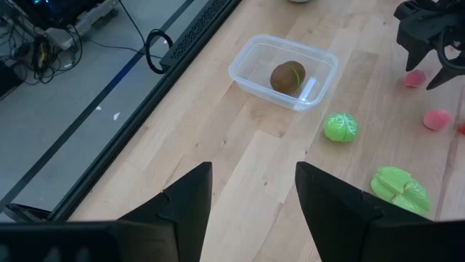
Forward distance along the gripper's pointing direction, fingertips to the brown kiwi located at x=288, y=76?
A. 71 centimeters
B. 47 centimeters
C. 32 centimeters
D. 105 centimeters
C.
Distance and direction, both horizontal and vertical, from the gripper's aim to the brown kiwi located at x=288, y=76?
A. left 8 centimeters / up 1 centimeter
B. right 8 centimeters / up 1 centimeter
B.
